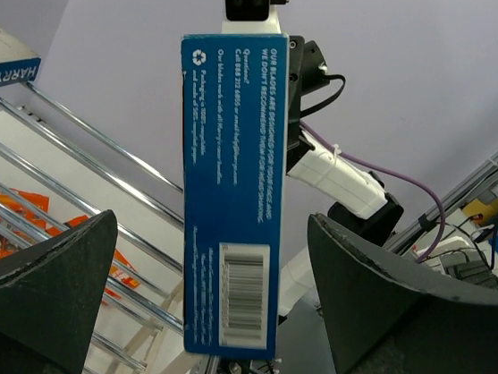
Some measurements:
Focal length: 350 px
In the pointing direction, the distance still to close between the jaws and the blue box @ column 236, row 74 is 14 millimetres.
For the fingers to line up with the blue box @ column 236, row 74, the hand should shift 8 millimetres to the right.
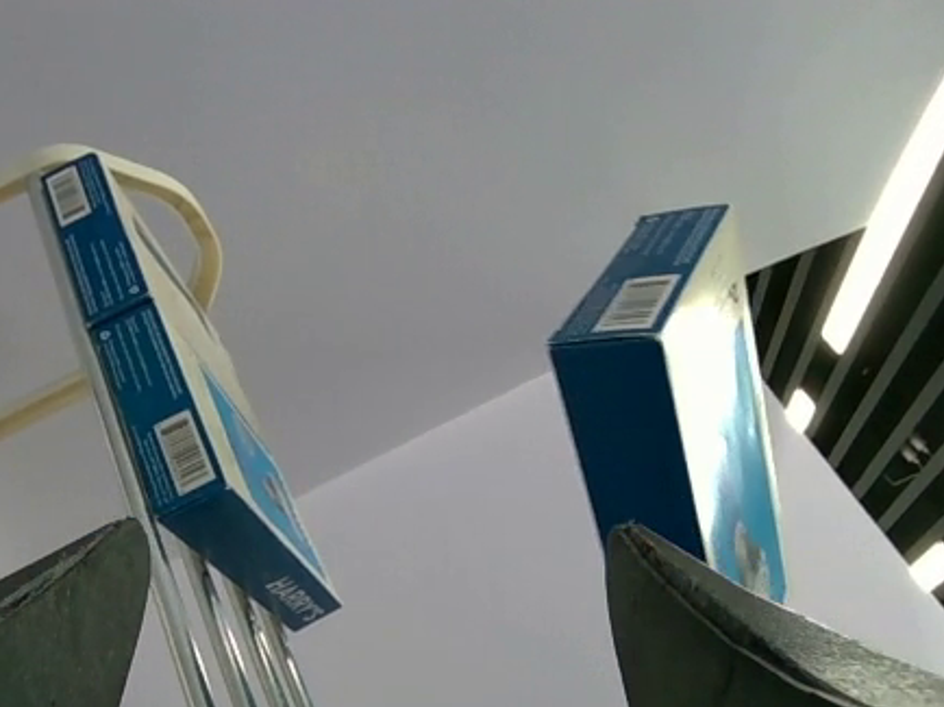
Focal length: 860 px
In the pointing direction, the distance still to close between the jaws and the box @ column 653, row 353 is 84 millimetres.
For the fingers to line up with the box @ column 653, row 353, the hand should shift 70 millimetres to the right.
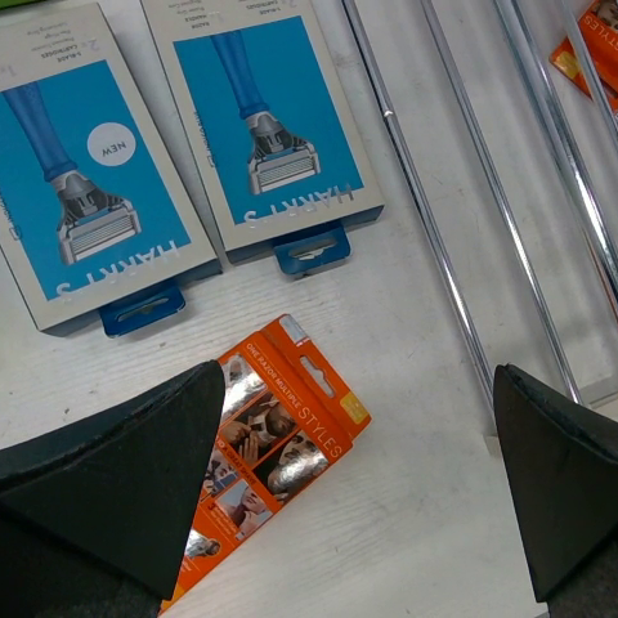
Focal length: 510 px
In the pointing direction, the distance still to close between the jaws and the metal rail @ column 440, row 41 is 339 millimetres.
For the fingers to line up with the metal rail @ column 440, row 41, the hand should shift 50 millimetres to the right.
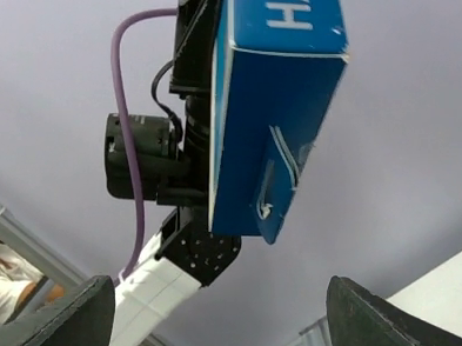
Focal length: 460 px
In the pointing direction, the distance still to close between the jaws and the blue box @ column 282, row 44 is 39 millimetres.
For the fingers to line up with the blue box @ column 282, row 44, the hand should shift 20 millimetres to the right.
